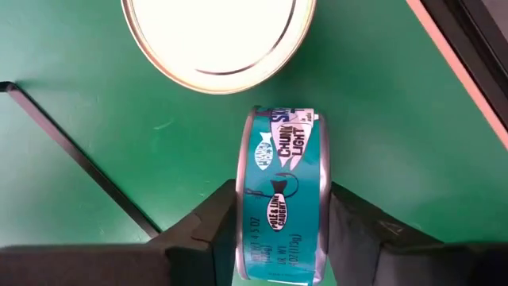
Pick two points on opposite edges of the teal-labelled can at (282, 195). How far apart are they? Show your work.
True size: about 3.1 cm
Opposite edges: (237, 193), (328, 197)
Size in the image = sqrt((328 - 237)^2 + (197 - 193)^2) = 91 px
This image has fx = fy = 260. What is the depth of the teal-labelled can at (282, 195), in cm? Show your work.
Depth = focal length * true size / size in the image = 260 * 3.1 / 91 = 8.9 cm
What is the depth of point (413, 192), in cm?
15.2
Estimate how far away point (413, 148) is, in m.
0.144
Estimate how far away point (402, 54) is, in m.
0.129
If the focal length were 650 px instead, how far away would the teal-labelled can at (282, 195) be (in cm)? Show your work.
Depth = focal length * true size / size in the image = 650 * 3.1 / 91 = 22.1 cm
